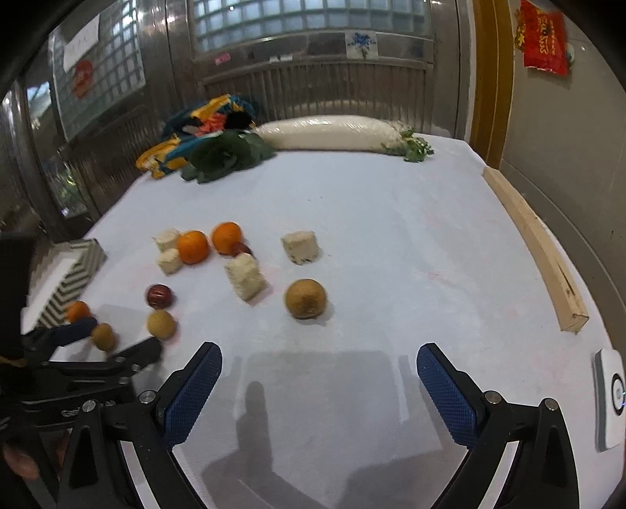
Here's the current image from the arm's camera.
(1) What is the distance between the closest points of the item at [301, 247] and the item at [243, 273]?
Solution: ~0.030 m.
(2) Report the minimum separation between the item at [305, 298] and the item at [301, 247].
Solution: ~0.041 m.
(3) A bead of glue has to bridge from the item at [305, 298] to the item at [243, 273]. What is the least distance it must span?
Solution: ~0.027 m.
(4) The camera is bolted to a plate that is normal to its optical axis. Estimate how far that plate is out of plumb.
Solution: ~42°.
